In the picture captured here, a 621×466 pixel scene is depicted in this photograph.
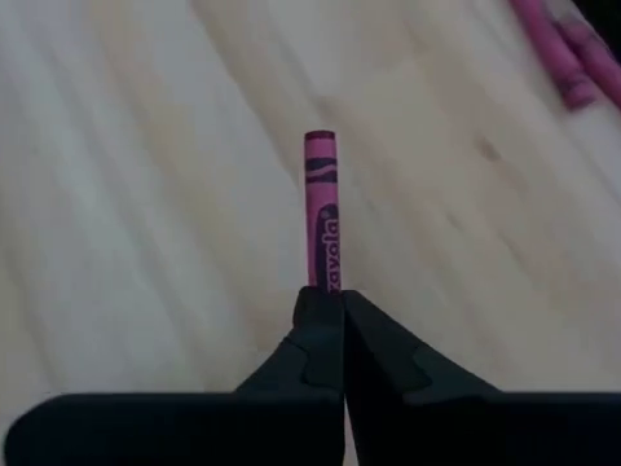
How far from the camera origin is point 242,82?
15.4 cm

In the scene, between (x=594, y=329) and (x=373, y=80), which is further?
(x=373, y=80)

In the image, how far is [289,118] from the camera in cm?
15.1

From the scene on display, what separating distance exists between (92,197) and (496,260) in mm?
139

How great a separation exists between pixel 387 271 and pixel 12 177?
133mm

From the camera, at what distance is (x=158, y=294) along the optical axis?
135 millimetres

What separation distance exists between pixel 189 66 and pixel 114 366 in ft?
0.36

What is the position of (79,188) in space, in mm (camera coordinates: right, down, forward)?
(-80, -15, 143)

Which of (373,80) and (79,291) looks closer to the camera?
(79,291)

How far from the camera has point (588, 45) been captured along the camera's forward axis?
0.16 metres

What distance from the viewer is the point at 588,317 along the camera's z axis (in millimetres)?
137

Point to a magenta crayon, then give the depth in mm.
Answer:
[320, 206], 108 mm

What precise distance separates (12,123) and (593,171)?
20.8 centimetres

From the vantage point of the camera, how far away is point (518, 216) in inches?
5.69

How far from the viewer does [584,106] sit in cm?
15.5

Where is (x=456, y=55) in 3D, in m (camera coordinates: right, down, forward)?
(0.055, -0.067, 0.159)

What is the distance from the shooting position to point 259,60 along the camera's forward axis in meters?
0.16
